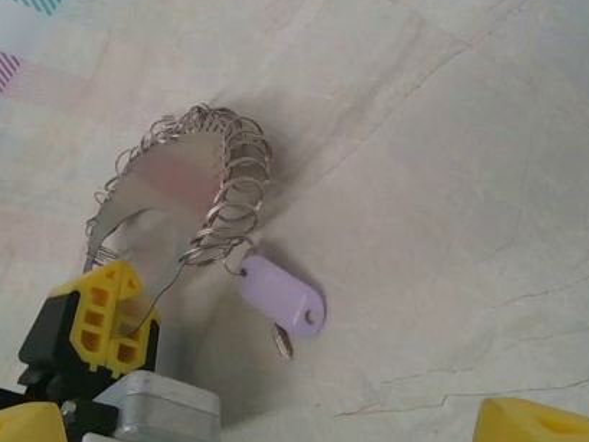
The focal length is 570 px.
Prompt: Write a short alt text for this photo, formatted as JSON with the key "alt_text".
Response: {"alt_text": "A yellow and black gripper beside a loop of metal rings with a lilac tag, on a pale, creased surface."}

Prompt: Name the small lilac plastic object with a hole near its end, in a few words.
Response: A key tag

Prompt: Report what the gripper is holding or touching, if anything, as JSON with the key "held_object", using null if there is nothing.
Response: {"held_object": "a looped metal strip or wire strung with metal rings"}

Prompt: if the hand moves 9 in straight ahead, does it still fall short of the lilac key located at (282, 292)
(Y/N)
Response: N

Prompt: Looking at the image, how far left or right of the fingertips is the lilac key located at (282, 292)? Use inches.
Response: It's 0.3 in to the right.

